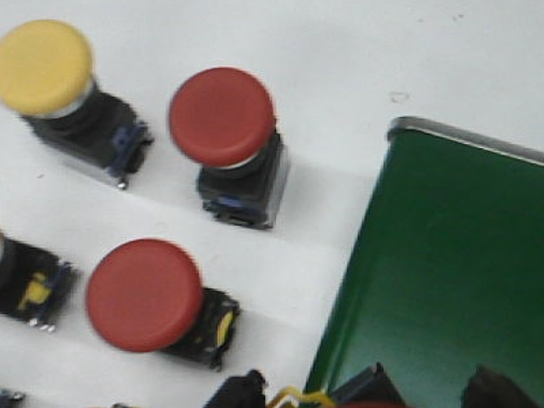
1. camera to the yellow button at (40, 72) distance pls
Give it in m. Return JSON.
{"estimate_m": 0.243}
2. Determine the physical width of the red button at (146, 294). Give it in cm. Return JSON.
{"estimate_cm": 3.7}
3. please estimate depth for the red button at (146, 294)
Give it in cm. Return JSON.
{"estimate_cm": 22.0}
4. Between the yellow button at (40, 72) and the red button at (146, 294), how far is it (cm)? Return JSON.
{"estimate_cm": 9.4}
